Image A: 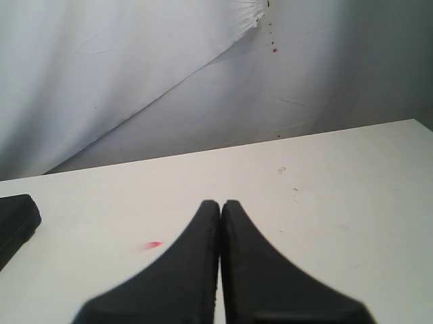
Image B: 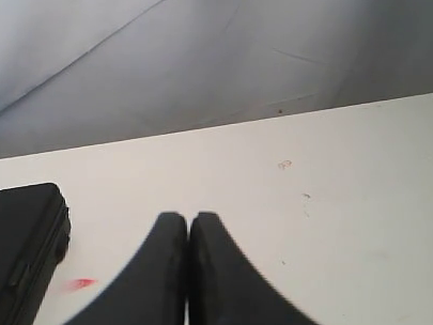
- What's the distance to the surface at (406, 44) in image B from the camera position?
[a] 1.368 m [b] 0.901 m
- [b]
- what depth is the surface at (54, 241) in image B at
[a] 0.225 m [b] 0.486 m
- [b]
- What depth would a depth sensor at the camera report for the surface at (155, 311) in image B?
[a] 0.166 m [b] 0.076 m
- [b]
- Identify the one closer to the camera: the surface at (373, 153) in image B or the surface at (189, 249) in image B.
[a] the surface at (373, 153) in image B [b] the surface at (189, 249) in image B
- [b]
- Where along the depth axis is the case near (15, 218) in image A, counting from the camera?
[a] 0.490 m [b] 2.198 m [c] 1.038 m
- [a]
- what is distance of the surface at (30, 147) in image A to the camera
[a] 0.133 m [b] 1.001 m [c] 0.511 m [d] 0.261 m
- [b]
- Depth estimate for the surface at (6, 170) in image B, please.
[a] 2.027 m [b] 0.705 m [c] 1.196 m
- [b]
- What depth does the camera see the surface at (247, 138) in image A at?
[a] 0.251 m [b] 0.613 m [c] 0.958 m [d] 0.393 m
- [c]
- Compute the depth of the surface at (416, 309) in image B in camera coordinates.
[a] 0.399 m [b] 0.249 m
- [a]
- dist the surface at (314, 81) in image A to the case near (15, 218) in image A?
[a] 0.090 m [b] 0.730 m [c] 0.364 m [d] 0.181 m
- [b]
